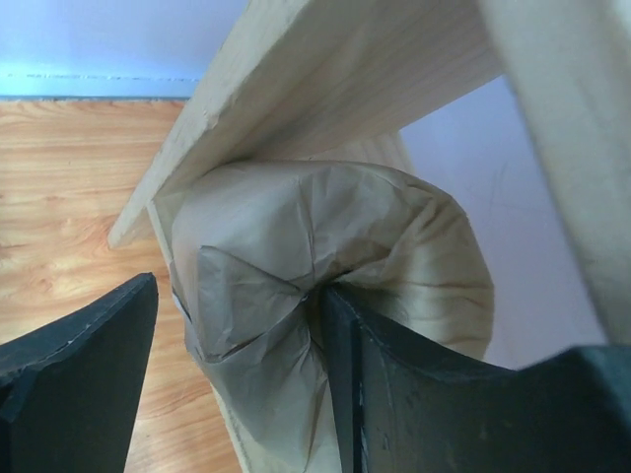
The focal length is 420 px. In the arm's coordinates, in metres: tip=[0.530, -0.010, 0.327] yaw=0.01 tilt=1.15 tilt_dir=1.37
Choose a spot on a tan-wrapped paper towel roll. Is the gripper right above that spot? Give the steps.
Tan-wrapped paper towel roll: at (287, 227)
Spot straight below the gripper: (236, 285)
Gap right in the image: about 0.002 m
Gap up in the image: about 0.013 m
Image right, in the arm's axes = (cos(yaw), sin(yaw)) = (cos(0.01), sin(0.01)) = (1.000, 0.010)
Image up, in the arm's axes = (-sin(yaw), cos(yaw)) = (-0.010, 1.000)
Move = gap right * image right + gap up * image up = 0.002 * (1.000, 0.010) + 0.013 * (-0.010, 1.000) = (0.002, 0.013) m
New position = tip + move = (0.530, -0.010) + (0.002, 0.013) = (0.532, 0.003) m
Distance to move = sqrt(0.002^2 + 0.013^2) = 0.013 m
Lined up (within 0.02 m)? 0.013 < 0.02, so yes
